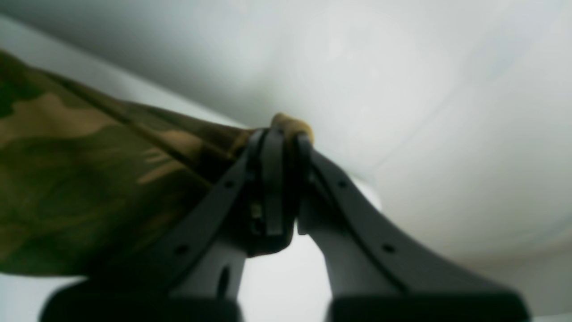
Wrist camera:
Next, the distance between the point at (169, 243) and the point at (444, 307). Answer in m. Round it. Best guess: 0.06 m.
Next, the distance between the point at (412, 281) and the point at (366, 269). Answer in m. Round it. Best guess: 0.01 m.
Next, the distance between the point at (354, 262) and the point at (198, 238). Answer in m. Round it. Best guess: 0.04 m.
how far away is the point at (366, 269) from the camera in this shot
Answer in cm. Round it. Around 6 cm.
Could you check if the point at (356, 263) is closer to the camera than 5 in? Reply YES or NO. YES
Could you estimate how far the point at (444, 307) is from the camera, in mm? Maybe 37 mm.
